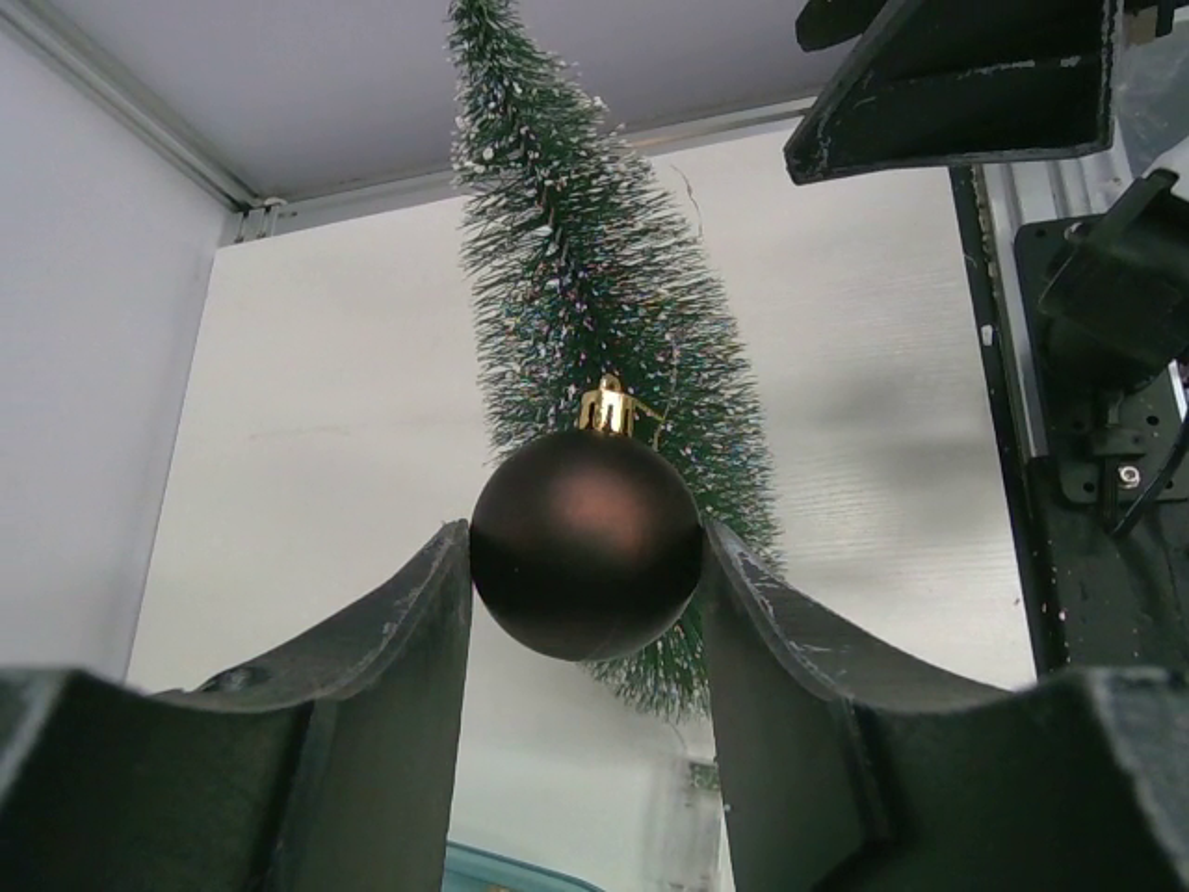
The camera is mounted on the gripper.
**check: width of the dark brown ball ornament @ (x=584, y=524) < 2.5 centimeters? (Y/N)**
N.

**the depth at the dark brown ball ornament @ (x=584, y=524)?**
Roughly 13.2 centimeters.

